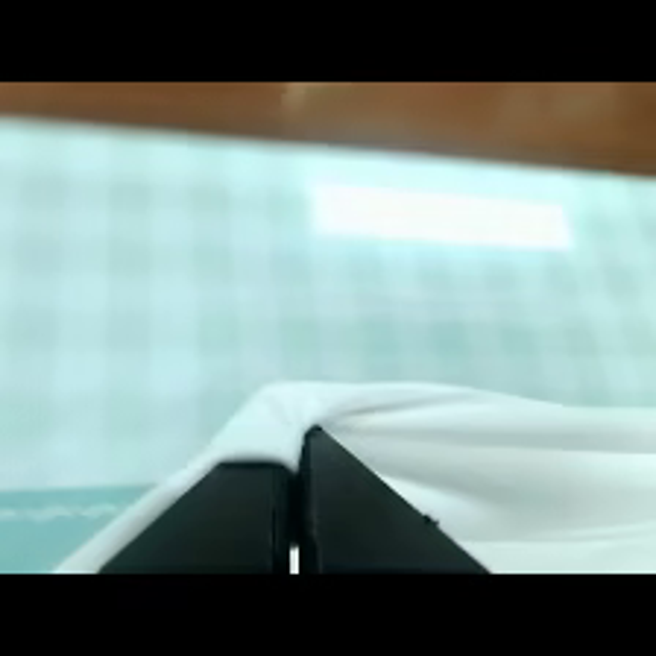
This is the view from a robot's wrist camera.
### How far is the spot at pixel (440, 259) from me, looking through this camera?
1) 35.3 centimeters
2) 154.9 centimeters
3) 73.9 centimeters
3) 73.9 centimeters

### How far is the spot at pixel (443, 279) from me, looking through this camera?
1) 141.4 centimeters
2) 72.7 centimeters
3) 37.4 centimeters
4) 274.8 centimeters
2) 72.7 centimeters

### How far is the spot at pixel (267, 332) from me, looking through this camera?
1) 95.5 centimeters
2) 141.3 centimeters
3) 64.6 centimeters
3) 64.6 centimeters

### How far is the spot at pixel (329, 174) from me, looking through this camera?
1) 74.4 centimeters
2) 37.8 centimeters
1) 74.4 centimeters

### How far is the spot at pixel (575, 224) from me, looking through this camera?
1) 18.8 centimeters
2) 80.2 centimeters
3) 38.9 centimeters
2) 80.2 centimeters

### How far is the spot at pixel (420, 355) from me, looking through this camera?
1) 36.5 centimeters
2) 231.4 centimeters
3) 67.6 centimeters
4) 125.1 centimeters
3) 67.6 centimeters

